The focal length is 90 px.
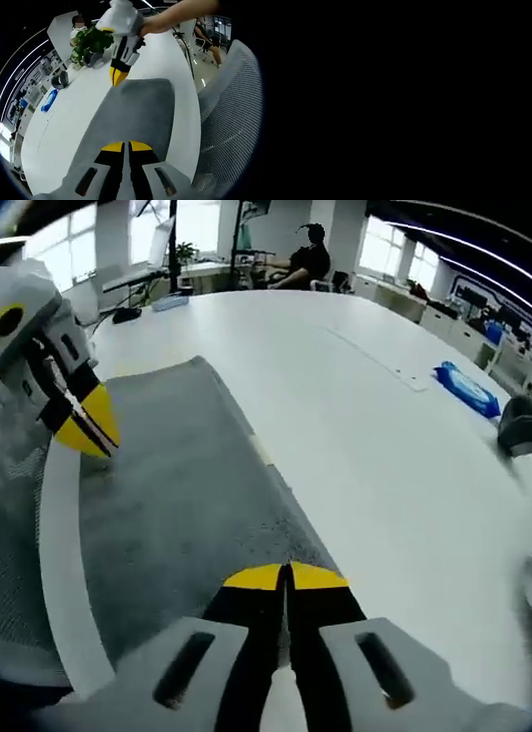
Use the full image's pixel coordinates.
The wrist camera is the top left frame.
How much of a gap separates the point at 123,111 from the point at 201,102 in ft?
0.694

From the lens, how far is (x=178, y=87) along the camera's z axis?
0.730ft

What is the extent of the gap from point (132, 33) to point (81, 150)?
0.282m

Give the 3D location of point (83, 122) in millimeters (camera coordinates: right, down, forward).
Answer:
(-138, 63, 231)

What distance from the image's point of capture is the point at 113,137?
177mm

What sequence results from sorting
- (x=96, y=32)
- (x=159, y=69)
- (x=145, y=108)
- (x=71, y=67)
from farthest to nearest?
(x=71, y=67) → (x=96, y=32) → (x=159, y=69) → (x=145, y=108)

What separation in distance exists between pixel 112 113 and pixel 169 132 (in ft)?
0.465

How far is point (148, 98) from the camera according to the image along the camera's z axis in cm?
21.6

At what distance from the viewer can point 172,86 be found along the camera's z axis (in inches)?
9.05

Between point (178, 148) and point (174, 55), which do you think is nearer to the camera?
point (178, 148)

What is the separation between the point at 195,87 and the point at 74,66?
736 mm

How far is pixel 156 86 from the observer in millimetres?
229

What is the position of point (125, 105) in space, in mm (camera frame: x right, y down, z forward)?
(-12, 10, 225)

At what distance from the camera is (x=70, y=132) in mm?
219

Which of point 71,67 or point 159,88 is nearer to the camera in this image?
point 159,88

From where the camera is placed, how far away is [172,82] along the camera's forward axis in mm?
239

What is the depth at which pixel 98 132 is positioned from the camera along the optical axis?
194 millimetres
